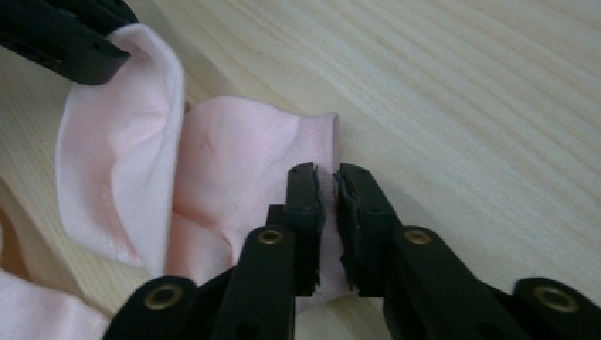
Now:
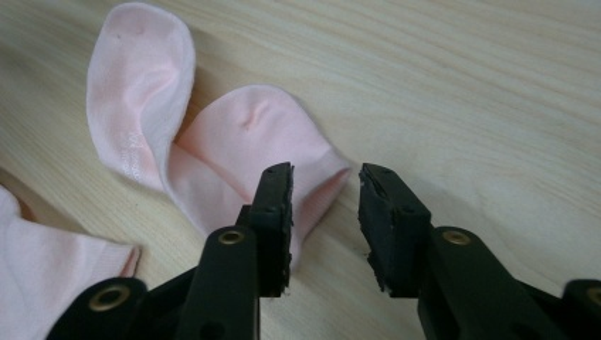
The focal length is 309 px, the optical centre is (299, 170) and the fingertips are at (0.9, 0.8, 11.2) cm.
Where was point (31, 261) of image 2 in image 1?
[3, 328]
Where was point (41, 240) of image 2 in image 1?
[20, 301]
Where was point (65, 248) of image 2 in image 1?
[49, 314]
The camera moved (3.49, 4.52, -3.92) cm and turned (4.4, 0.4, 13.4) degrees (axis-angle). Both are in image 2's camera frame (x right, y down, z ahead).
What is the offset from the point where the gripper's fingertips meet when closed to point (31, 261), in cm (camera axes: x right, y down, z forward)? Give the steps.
Match in image 1: (3, 328)
Lens distortion: small
With the camera's turn undone = (3, 328) rotated by (-4.4, -0.4, -13.4) degrees = (33, 430)
Disparity in y = 430 - 261 = 169 px
Pixels from centre = 430 - 170 = 260 px
Depth = (focal length × move down - pixels from centre × move ahead) / disparity = (309 × 4.52 - 260 × (-3.92)) / 169 = (1396.68 - (-1019.2)) / 169 = 2415.88 / 169 = 14.3 cm
Right of the camera = (x - centre x) × depth / focal length = (31 - 299) × 14.3 / 309 = -12.4 cm
Down from the camera = (y - centre y) × depth / focal length = (261 - 170) × 14.3 / 309 = 4.2 cm
From the fingertips = (right, down, depth) - fingertips = (-12.4, 4.2, 14.3) - (0.9, 0.8, 11.2) = (-13.3, 3.4, 3.1) cm
Would closing now pinch that exact spot? no
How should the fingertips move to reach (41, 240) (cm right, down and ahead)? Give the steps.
Match in image 1: (20, 301)
Lens distortion: small
With the camera's turn undone = (20, 301) rotated by (-4.4, -0.4, -13.4) degrees = (46, 396)
Disparity in y = 396 - 240 = 156 px
Pixels from centre = 396 - 170 = 226 px
Depth = (focal length × move down - pixels from centre × move ahead) / disparity = (309 × 4.52 - 226 × (-3.92)) / 156 = (1396.68 - (-885.92)) / 156 = 2282.6 / 156 = 14.6 cm
Right of the camera = (x - centre x) × depth / focal length = (41 - 299) × 14.6 / 309 = -12.2 cm
Down from the camera = (y - centre y) × depth / focal length = (240 - 170) × 14.6 / 309 = 3.3 cm
From the fingertips = (right, down, depth) - fingertips = (-12.2, 3.3, 14.6) - (0.9, 0.8, 11.2) = (-13.1, 2.5, 3.4) cm
Would closing now pinch that exact spot? no
